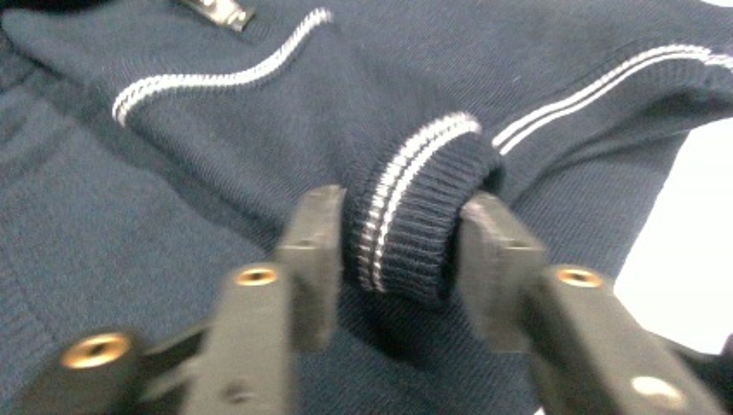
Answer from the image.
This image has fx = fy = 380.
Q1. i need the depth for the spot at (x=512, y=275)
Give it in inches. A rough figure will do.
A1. 3 inches

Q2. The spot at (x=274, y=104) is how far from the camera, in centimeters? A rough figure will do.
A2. 17 centimeters

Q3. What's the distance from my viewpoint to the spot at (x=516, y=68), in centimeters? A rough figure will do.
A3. 17 centimeters

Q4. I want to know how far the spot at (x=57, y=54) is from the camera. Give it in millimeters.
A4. 189 millimeters

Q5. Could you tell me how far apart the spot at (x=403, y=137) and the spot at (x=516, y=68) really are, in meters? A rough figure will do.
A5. 0.09 meters

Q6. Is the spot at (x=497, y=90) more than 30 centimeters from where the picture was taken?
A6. no

